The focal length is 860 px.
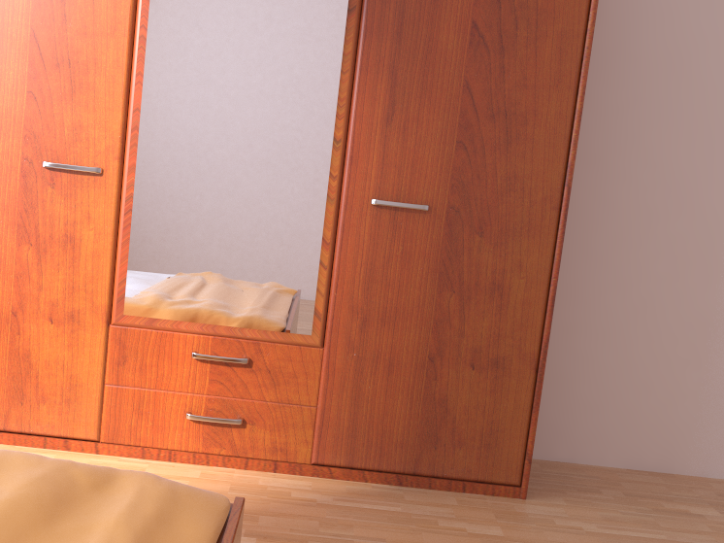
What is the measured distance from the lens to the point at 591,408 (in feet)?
10.7

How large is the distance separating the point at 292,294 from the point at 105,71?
2.92ft

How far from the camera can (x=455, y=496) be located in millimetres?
2754

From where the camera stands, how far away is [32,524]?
1406 millimetres

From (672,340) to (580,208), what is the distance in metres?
0.61

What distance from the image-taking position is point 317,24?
2.63m

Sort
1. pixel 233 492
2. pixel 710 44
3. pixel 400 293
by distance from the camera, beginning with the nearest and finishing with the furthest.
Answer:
pixel 233 492
pixel 400 293
pixel 710 44

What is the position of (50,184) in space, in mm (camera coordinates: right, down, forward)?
(-964, -271, 2651)

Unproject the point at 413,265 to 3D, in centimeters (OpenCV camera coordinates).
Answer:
(16, -2, 272)

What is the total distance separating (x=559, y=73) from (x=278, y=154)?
90cm

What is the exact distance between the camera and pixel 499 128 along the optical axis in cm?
269

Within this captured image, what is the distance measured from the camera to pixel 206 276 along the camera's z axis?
8.83ft

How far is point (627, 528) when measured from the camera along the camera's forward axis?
266 centimetres

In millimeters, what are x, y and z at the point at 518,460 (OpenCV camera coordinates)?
(509, 615, 2796)

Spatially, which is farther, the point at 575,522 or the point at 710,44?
the point at 710,44

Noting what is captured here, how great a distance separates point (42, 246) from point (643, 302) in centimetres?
213

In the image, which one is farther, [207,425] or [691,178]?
[691,178]

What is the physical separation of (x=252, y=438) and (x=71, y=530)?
4.44ft

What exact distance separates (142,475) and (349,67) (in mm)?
1462

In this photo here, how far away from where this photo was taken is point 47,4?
260 centimetres

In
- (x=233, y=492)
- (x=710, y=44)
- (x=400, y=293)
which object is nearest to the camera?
(x=233, y=492)

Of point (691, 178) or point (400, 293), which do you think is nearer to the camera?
point (400, 293)

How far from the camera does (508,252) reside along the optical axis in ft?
8.95
